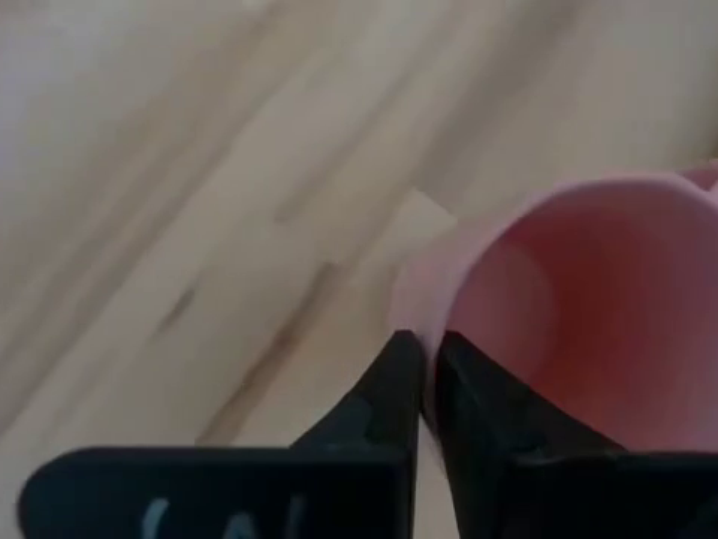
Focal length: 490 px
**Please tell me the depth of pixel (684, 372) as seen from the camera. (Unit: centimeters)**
That's 12.6 centimeters.

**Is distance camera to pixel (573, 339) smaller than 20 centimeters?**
yep

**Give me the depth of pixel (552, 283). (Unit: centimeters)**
Its depth is about 16.3 centimeters.

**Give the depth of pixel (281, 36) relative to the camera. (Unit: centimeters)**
The camera is 21.2 centimeters from pixel (281, 36).

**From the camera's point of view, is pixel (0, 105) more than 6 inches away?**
yep

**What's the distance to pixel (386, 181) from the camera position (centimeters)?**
Around 21.6 centimeters.

